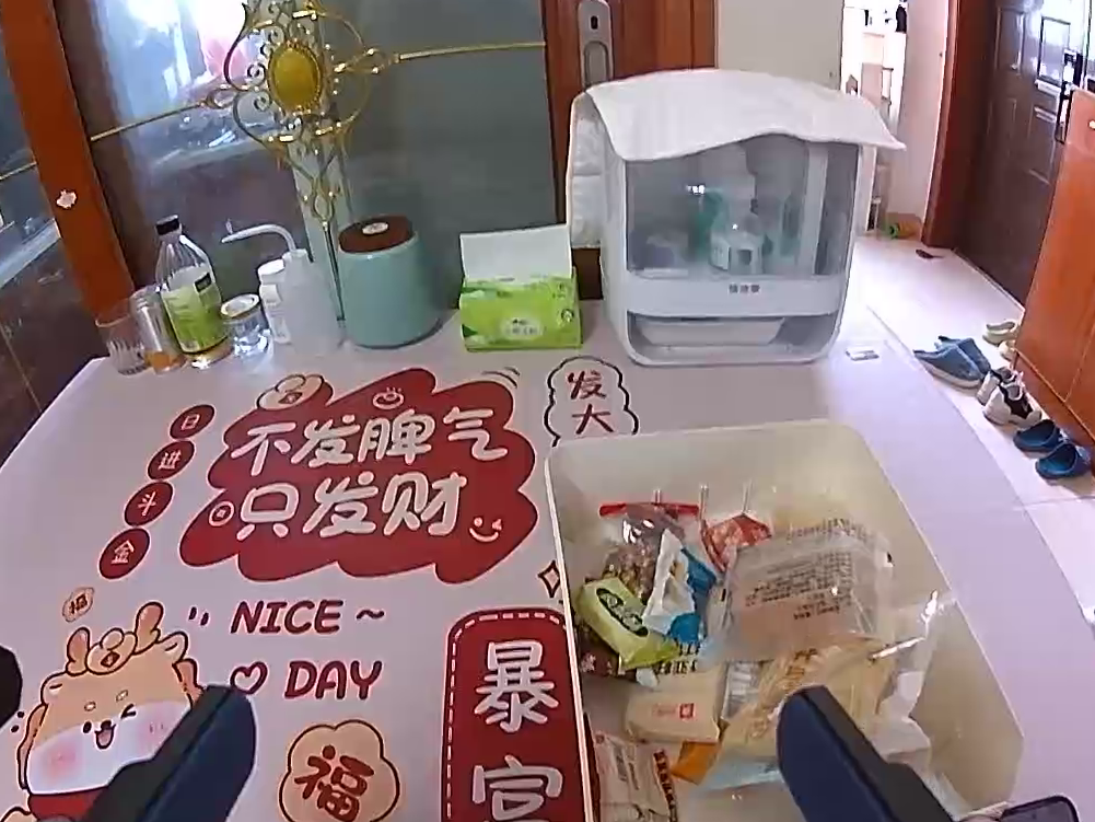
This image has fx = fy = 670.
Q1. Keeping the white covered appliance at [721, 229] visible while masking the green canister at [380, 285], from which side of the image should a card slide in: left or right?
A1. left

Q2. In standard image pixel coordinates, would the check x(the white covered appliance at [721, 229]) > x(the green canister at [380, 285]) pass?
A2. yes

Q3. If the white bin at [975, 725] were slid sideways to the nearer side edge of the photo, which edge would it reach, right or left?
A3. right

